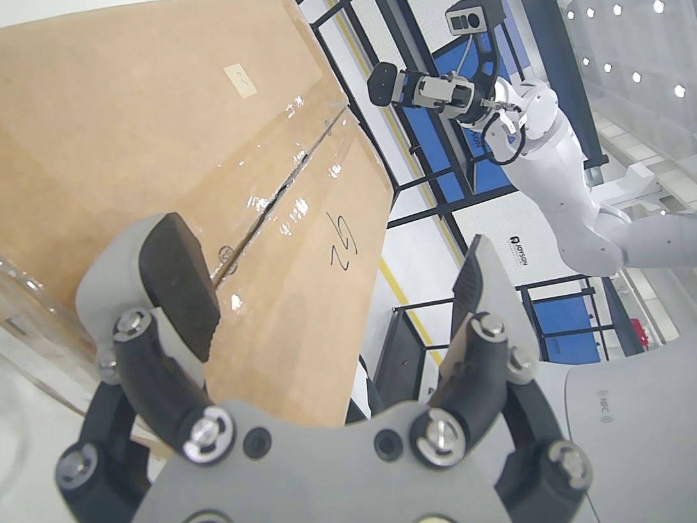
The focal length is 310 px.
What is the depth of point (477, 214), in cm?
310.6
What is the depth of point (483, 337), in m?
0.080
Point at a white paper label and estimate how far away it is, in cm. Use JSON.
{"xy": [236, 72], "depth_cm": 18.9}
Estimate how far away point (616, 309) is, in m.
1.248
